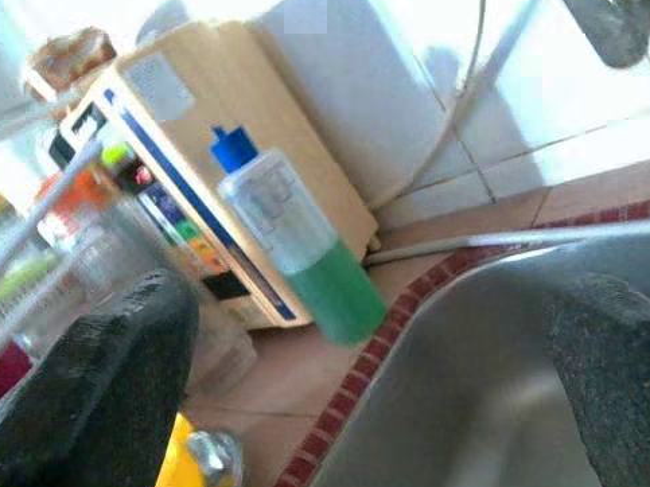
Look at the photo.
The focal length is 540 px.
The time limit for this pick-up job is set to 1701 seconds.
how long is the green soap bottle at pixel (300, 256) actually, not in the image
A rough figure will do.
Probably 20 cm.
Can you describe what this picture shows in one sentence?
A tilted view of a kitchen counter shows a clear bottle of green liquid with a blue cap beside a metal sink, with a beige box-shaped appliance behind it and dark gripper fingers in the foreground.
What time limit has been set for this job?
1701 seconds
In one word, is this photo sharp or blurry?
Blurry
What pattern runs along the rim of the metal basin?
A border of small dark red tiles with lighter lines between them runs along the rim.
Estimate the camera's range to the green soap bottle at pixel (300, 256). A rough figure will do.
I'd estimate 42 cm.
